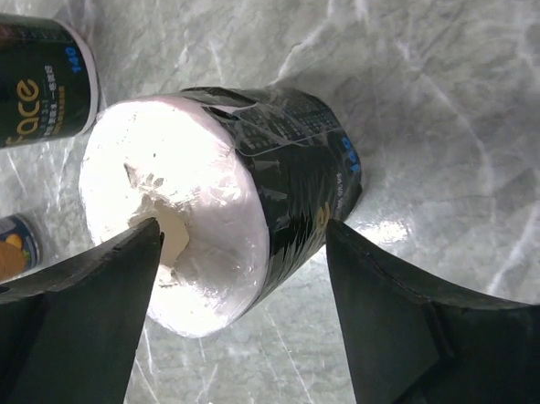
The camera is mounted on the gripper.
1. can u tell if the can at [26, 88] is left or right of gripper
left
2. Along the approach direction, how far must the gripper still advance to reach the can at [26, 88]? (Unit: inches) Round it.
~5 inches
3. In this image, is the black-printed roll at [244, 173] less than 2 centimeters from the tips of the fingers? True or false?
false
